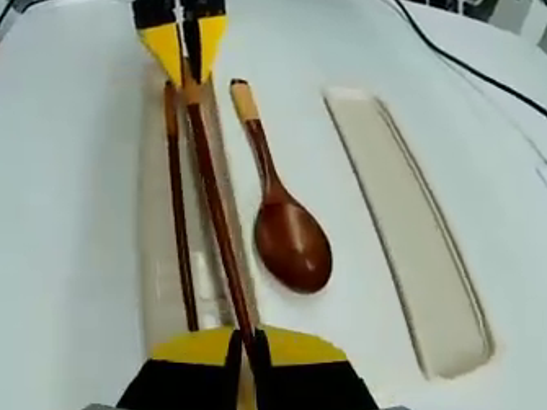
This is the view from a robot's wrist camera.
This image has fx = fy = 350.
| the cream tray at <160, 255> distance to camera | 17 centimeters. |
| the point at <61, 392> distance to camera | 12 centimeters. |
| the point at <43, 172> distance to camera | 19 centimeters. |
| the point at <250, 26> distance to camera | 35 centimeters. |
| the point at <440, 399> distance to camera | 15 centimeters. |
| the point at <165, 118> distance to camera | 23 centimeters. |
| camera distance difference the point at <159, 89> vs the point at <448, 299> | 7 centimeters. |
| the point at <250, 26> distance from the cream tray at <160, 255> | 29 centimeters. |
